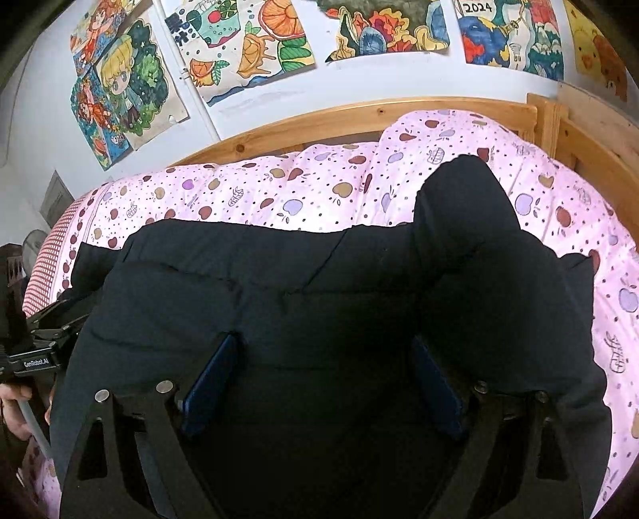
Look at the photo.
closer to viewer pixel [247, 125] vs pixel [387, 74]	pixel [387, 74]
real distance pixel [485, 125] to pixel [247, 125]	0.460 m
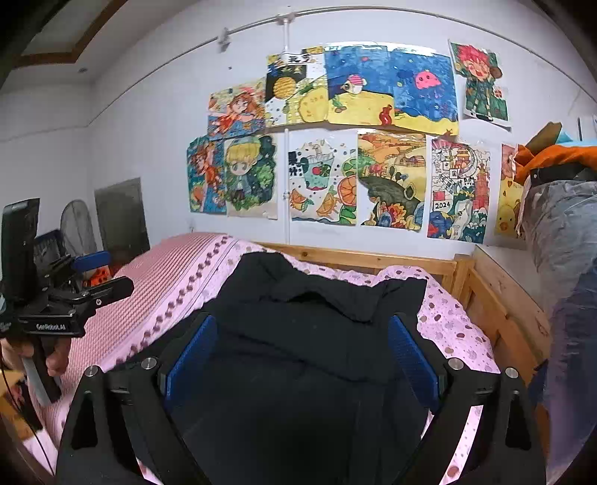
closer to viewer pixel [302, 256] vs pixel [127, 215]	pixel [302, 256]
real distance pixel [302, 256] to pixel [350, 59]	0.808 m
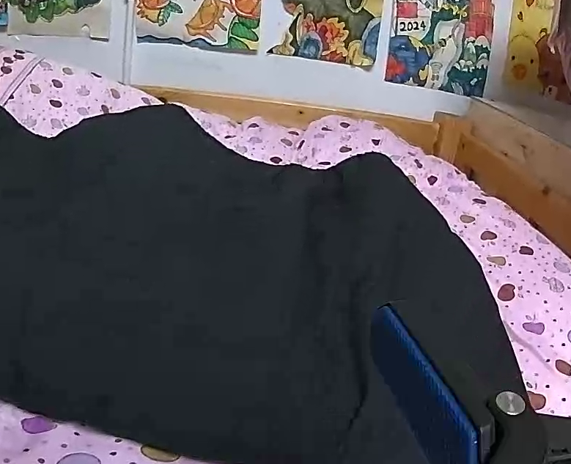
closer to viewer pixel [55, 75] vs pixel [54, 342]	pixel [54, 342]
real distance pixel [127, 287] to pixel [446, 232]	0.226 m
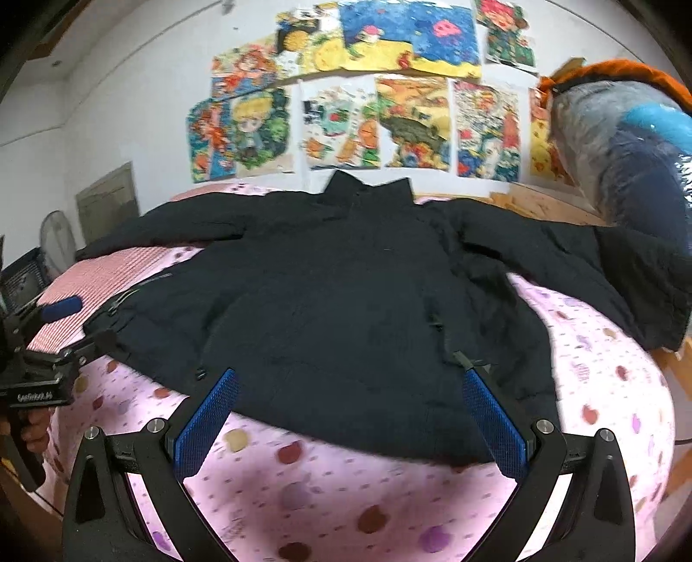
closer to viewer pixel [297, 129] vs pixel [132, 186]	pixel [297, 129]
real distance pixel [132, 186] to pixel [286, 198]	1.185 m
